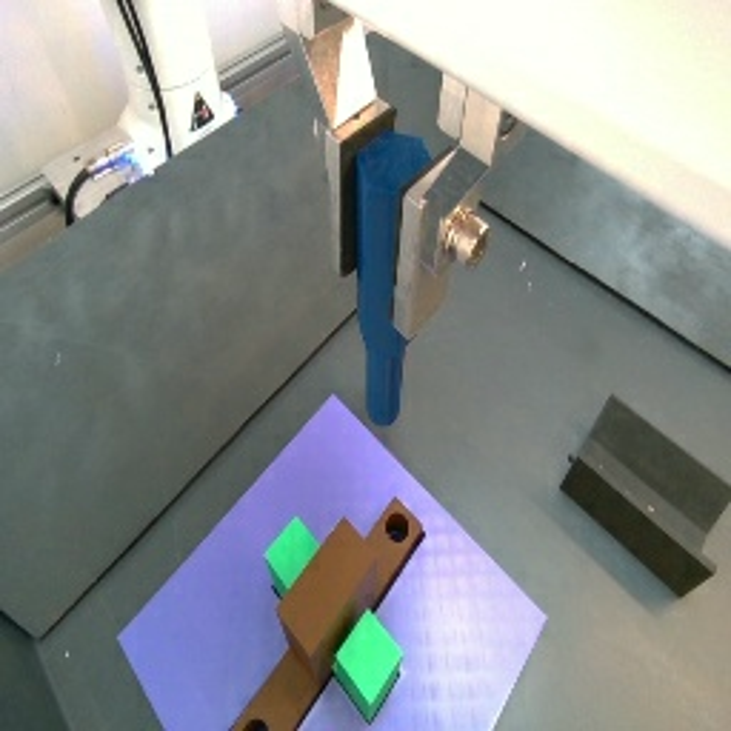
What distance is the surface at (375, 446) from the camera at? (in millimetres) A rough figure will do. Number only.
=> 405
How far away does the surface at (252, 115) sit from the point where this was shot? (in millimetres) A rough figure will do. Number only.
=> 475
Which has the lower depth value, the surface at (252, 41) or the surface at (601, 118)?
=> surface at (601, 118)
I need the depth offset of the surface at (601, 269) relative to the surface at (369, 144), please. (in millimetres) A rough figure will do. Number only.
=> 433
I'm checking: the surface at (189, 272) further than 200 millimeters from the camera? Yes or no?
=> yes
